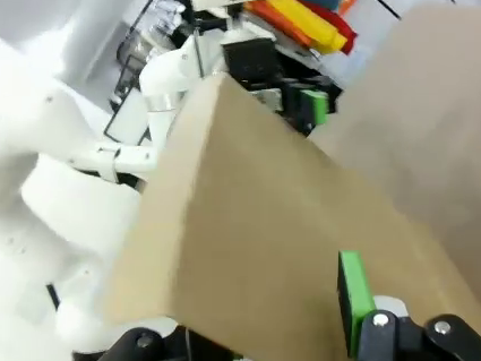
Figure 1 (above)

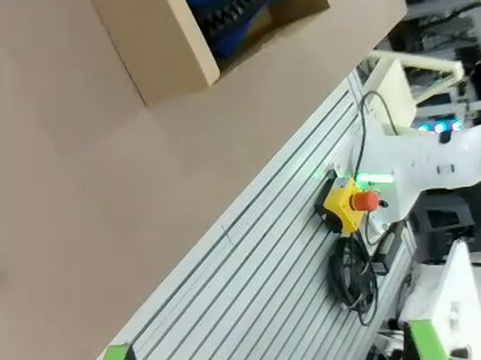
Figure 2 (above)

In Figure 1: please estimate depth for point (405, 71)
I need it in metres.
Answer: 0.6 m, roughly.
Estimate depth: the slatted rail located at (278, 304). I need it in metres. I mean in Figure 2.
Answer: That's 0.8 m.
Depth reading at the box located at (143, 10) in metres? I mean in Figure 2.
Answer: Maybe 0.4 m.
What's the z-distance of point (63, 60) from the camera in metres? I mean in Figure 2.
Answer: It's 0.4 m away.
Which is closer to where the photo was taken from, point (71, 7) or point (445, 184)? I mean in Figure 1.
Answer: Point (445, 184) is closer.
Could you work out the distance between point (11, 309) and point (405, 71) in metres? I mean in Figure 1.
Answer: 2.4 m
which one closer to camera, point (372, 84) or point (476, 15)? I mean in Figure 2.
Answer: Point (372, 84) is closer.
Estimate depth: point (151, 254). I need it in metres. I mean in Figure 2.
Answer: Estimated at 0.4 m.
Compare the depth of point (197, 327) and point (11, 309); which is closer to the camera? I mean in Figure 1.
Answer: I'd say point (197, 327).
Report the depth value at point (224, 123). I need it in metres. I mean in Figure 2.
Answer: 0.5 m.
